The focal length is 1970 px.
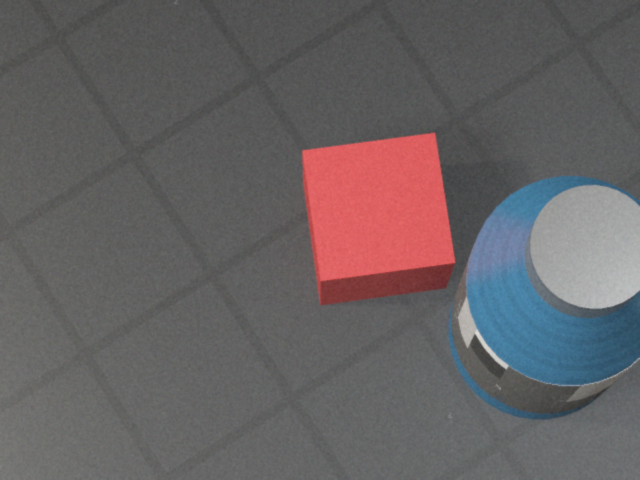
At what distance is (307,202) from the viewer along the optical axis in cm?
57.6

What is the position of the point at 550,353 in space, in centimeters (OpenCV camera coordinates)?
(5.8, 2.8, 49.1)

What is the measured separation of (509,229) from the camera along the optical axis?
1.620 feet

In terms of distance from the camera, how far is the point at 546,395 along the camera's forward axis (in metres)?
0.529

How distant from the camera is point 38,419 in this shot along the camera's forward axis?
57.8cm

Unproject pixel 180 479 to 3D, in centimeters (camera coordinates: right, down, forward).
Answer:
(-4.1, 7.0, 57.5)

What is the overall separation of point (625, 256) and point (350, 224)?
107 millimetres

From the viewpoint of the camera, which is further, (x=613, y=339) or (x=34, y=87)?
(x=34, y=87)

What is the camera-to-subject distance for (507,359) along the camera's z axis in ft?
1.656

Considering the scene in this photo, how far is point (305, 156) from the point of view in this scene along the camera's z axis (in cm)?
55.6

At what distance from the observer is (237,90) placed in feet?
1.968

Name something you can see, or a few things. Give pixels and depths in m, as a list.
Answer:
- bottle (550, 298): 0.471 m

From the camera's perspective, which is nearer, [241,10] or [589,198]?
[589,198]

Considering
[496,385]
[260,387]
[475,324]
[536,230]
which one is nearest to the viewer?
[536,230]

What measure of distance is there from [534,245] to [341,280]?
0.097 meters

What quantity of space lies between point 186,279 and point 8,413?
2.58 inches

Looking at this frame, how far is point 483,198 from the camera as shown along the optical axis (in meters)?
0.593

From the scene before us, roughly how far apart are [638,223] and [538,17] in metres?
0.151
